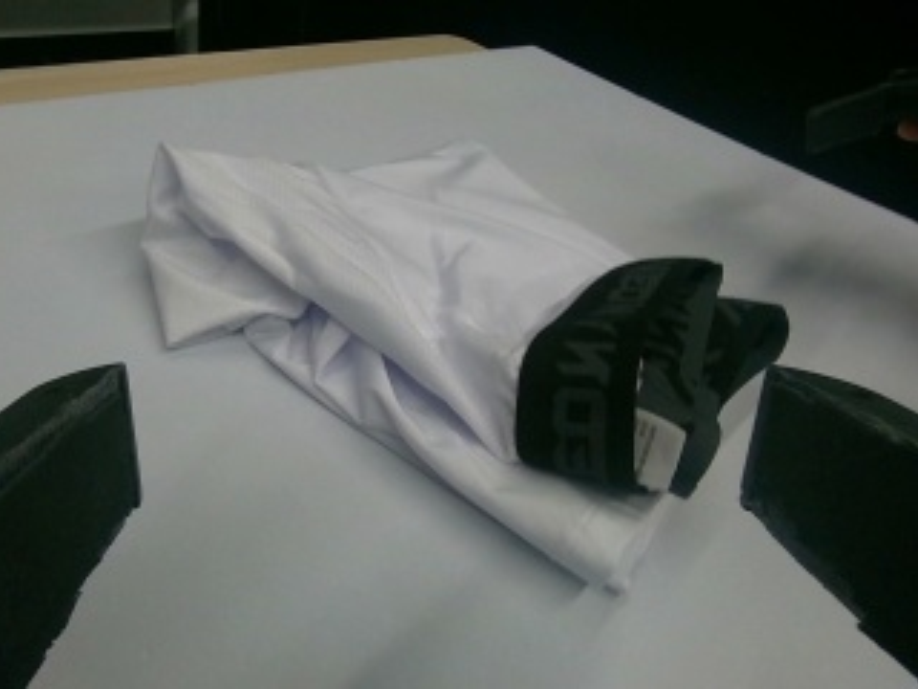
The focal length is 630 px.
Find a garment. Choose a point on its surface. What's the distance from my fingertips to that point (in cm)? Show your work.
Where the fingertips would meet: at (437, 386), depth: about 11.4 cm
Garment: at (408, 345), depth: about 21.9 cm
Forward = object depth - fingertip depth = 21.9 - 11.4 = 10.5 cm
Right of the fingertips: about -0.1 cm
Down from the fingertips: about -0.7 cm
Straight-line distance = sqrt(forward^2 + right^2 + down^2) = sqrt(10.5^2 + (-0.1)^2 + (-0.7)^2) = 10.5 cm
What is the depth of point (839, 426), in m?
0.073
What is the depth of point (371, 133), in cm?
39.4
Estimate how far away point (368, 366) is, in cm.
22.6
